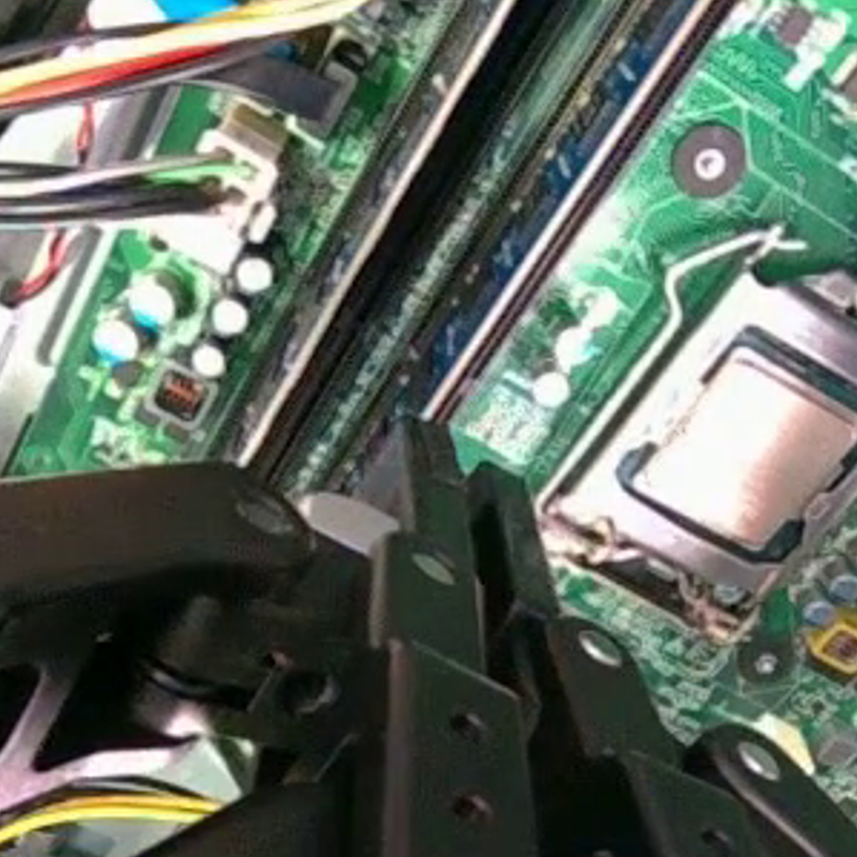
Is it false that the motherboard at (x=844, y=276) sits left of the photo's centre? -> yes
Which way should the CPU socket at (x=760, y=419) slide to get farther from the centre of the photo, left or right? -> right
